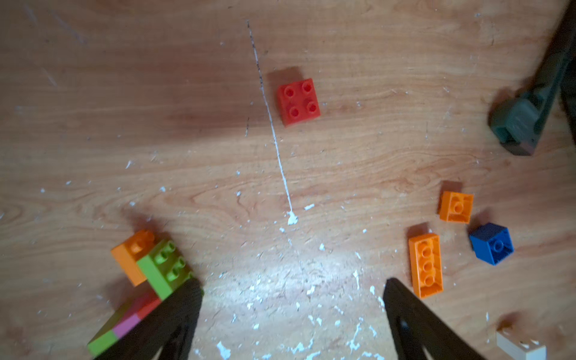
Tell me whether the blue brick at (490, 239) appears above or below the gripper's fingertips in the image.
The blue brick at (490, 239) appears above the gripper's fingertips in the image.
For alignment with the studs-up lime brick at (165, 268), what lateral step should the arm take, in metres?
0.10 metres to the left.
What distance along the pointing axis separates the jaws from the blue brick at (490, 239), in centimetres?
About 11 centimetres along the axis.
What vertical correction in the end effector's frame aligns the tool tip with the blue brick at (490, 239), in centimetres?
The gripper's vertical error to the blue brick at (490, 239), expressed in its own frame, is 8 centimetres down.
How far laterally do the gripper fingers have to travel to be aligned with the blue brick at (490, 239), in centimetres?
23 centimetres to the right or so.
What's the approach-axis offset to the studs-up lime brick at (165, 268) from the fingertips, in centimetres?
The studs-up lime brick at (165, 268) is 5 centimetres ahead.
